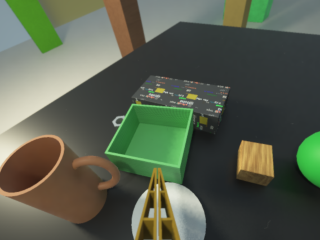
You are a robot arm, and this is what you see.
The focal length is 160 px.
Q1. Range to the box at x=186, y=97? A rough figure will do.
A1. roughly 11 in

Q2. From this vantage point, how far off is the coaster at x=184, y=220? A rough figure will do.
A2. roughly 8 in

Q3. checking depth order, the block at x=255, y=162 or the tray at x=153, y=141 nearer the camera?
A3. the block

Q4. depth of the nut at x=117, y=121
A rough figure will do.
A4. roughly 13 in

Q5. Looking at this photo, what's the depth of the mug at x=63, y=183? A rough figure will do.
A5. roughly 6 in

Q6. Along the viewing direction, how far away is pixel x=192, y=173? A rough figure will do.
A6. roughly 9 in

